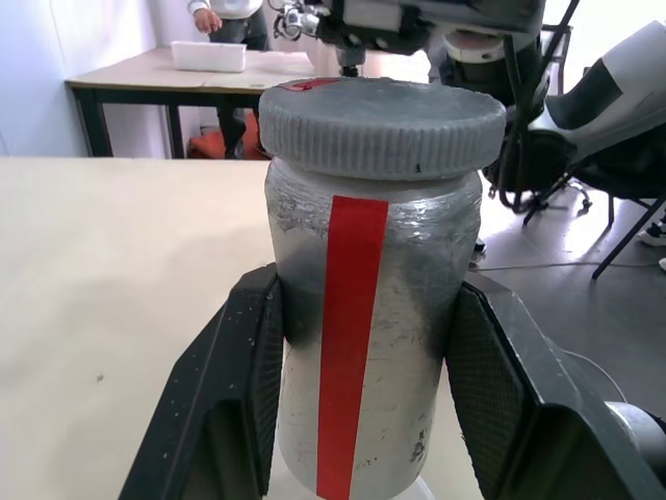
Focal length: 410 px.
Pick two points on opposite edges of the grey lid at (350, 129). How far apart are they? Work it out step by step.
Real size ≈ 4.2 cm
Opposite edges: (260, 129), (504, 129)
Size in the image = 504 − 260 = 244 px
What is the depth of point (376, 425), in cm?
9.0
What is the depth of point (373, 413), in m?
0.088
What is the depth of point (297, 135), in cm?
6.6
